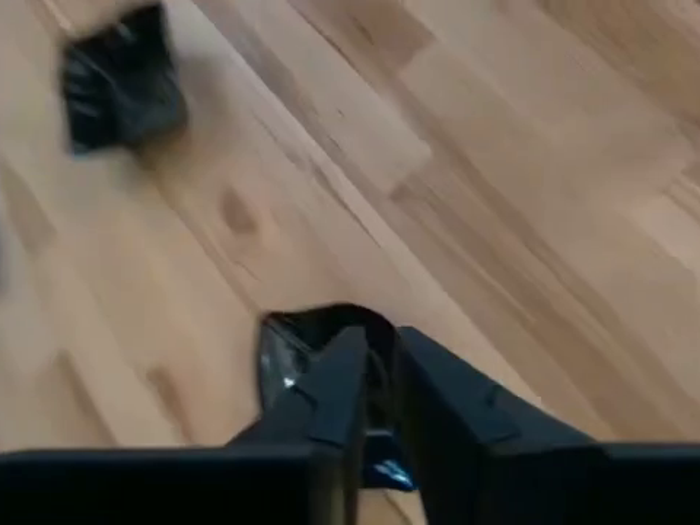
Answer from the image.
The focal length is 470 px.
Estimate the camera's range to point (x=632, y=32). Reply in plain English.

The estimated depth of point (x=632, y=32) from the camera is 22.9cm.

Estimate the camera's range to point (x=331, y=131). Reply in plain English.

The estimated depth of point (x=331, y=131) from the camera is 27.3cm.

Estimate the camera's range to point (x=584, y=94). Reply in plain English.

The estimated depth of point (x=584, y=94) from the camera is 23.3cm.

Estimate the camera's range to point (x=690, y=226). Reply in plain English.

The estimated depth of point (x=690, y=226) from the camera is 21.3cm.

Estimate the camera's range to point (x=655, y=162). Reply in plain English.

The estimated depth of point (x=655, y=162) from the camera is 22.0cm.

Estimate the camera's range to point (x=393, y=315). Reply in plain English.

The estimated depth of point (x=393, y=315) from the camera is 25.1cm.

